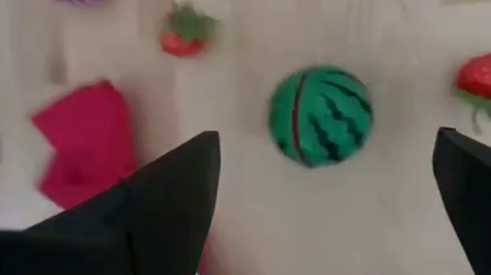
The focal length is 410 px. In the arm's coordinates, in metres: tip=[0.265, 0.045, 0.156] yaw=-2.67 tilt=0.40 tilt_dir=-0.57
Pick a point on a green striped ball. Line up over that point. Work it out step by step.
Green striped ball: at (320, 116)
Where the gripper would land: (349, 107)
Gap right in the picture ≈ -0.016 m
Gap up in the picture ≈ -0.004 m
Picture right, in the arm's axes = (cos(yaw), sin(yaw)) = (cos(-2.67), sin(-2.67)) = (-0.891, -0.454)
Picture up, in the arm's axes = (-sin(yaw), cos(yaw)) = (0.454, -0.891)
Move = gap right * picture right + gap up * picture up = -0.016 * (-0.891, -0.454) + (-0.004) * (0.454, -0.891) = (0.012, 0.011) m
Target = tip + move = (0.265, 0.045) + (0.012, 0.011) = (0.277, 0.056) m
Distance to move = sqrt(0.012^2 + 0.011^2) = 0.016 m
Lined up already (within 0.02 m)? 0.016 < 0.02, so yes
